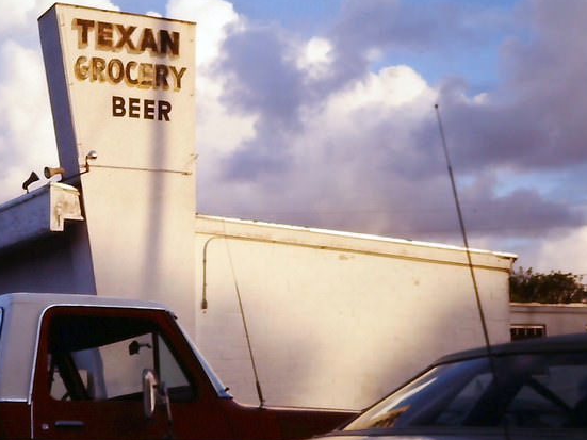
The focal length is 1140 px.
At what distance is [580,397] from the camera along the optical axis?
4089mm

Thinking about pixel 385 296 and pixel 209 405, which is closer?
pixel 209 405

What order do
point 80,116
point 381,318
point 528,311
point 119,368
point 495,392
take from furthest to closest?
point 528,311
point 381,318
point 80,116
point 119,368
point 495,392

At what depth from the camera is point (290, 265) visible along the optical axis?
14139 millimetres

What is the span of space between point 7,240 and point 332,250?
13.5 feet

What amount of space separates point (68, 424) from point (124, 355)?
0.59m

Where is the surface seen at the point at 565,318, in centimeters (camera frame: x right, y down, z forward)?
(565, 204, 2440)

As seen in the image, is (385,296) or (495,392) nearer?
(495,392)

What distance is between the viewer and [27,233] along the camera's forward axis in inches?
493

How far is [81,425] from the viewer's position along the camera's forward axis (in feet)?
19.3

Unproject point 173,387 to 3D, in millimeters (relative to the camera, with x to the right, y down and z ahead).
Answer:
(-674, 937, 6390)

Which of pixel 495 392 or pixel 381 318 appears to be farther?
pixel 381 318

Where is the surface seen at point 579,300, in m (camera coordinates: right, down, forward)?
(15.45, 4.39, 63.52)

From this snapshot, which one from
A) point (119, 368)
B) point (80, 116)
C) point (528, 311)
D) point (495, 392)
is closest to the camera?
point (495, 392)

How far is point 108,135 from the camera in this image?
12535 mm

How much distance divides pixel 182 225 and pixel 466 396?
28.5ft

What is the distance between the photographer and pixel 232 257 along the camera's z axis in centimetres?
1336

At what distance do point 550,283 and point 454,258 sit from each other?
51.7m

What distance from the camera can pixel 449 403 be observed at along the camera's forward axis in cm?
439

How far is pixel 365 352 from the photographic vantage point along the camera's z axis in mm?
15042

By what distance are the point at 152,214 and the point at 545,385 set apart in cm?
880

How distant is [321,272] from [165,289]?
2556mm

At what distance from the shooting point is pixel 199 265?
42.7 feet
